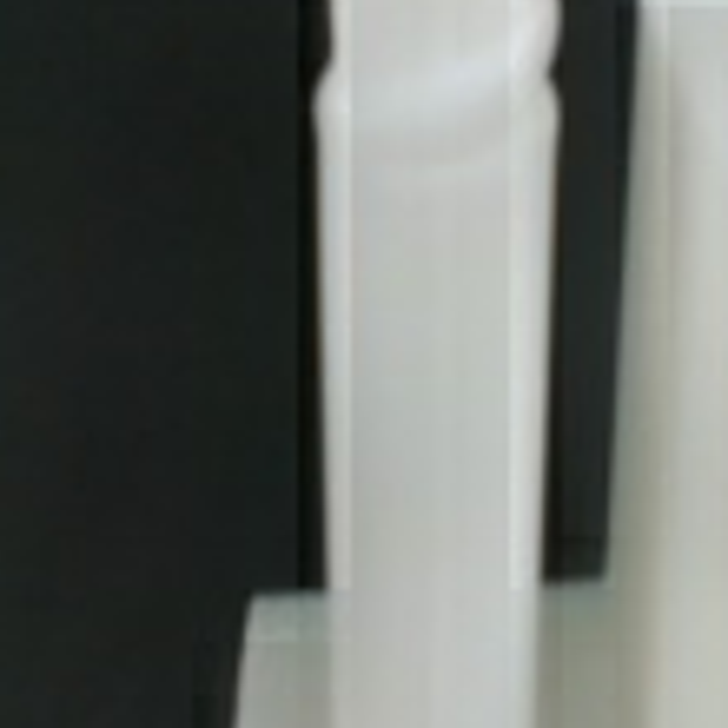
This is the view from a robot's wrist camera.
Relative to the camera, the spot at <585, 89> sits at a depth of 18 centimeters.
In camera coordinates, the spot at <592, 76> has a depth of 18 centimeters.
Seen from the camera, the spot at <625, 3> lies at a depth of 18 centimeters.
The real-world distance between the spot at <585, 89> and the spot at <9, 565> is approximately 11 centimeters.
